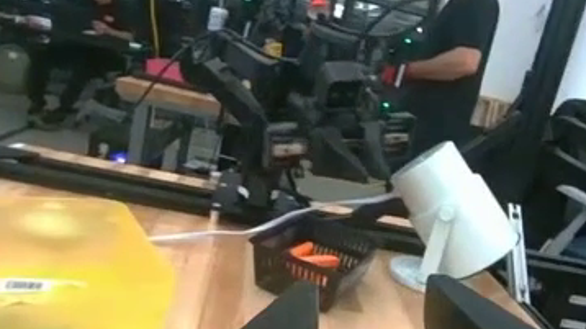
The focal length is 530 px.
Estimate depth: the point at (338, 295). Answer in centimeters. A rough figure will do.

56

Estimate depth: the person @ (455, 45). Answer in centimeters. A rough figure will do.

192

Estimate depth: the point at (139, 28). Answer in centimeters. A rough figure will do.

385

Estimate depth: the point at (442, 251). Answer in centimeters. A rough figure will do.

62

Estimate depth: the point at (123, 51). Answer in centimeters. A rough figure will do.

370

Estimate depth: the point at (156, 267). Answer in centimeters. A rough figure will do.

43

